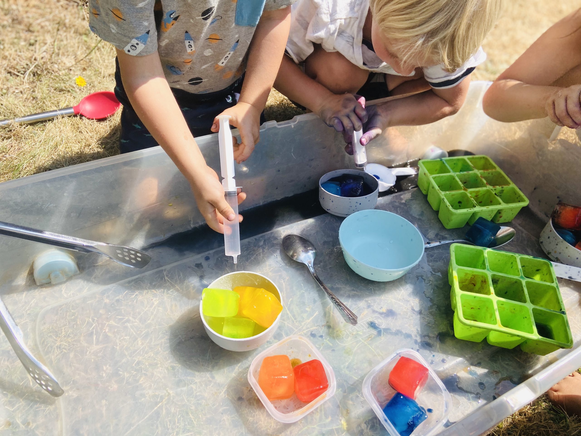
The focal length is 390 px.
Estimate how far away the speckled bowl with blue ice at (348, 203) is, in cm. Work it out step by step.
Edge pixels: (318, 190), (379, 190)
Actual size ≈ 14.6 cm
Size in pixels = 379 − 318 = 61 px
Distance = focal length × actual size ÷ size in pixels = 390 × 14.6 ÷ 61 = 93.3 cm
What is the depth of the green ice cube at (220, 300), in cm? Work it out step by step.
Edge pixels: (202, 302), (238, 302)
Actual size ≈ 6.4 cm
Size in pixels = 238 − 202 = 36 px
Distance = focal length × actual size ÷ size in pixels = 390 × 6.4 ÷ 36 = 69.3 cm
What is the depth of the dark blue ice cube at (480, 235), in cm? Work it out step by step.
Edge pixels: (465, 235), (495, 235)
Actual size ≈ 7.1 cm
Size in pixels = 495 − 465 = 30 px
Distance = focal length × actual size ÷ size in pixels = 390 × 7.1 ÷ 30 = 92.3 cm
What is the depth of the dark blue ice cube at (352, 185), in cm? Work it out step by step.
Edge pixels: (340, 186), (363, 186)
Actual size ≈ 5.6 cm
Size in pixels = 363 − 340 = 23 px
Distance = focal length × actual size ÷ size in pixels = 390 × 5.6 ÷ 23 = 95.0 cm
